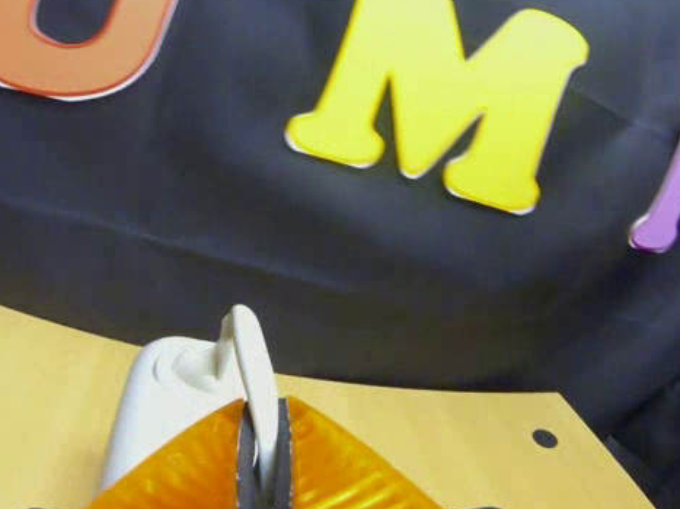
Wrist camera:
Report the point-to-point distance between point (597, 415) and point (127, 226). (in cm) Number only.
99.9
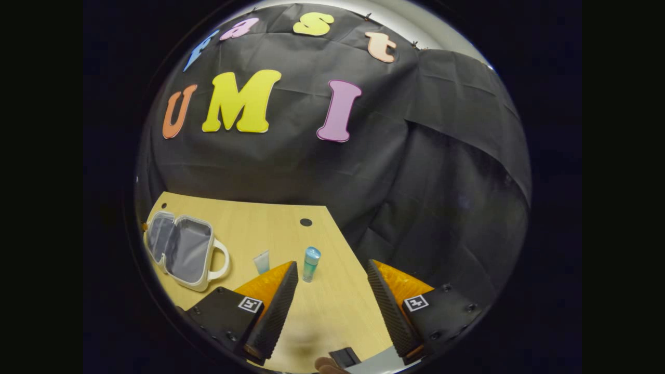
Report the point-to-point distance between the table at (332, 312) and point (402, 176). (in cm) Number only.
83.7
